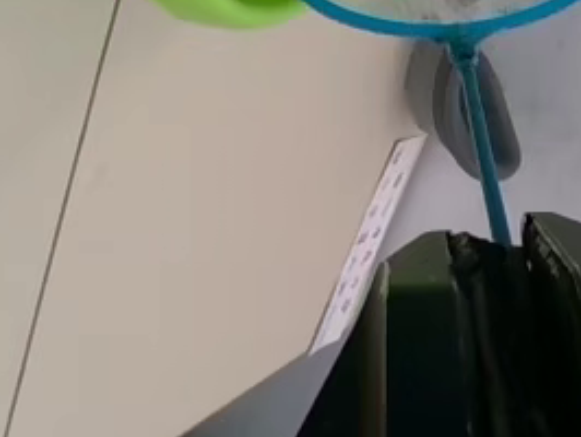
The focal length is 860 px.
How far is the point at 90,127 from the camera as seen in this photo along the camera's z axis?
31.9 cm

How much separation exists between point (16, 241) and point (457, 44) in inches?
7.64

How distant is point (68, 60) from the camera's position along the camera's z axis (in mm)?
292

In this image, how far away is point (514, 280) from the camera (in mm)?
80

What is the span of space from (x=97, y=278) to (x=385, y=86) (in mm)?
234

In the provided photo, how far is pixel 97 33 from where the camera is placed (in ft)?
0.97

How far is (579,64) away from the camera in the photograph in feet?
2.08

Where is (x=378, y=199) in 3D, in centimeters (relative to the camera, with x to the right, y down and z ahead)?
(6.6, -1.4, 62.4)

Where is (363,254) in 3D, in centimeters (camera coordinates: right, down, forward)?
(5.8, 2.8, 65.9)

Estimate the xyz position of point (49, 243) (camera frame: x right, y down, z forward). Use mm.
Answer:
(-88, 9, 336)

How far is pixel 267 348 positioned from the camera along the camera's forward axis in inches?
23.60

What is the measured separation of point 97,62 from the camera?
0.30 metres

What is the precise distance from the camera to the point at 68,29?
28.4cm

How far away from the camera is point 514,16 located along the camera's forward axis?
0.18 metres
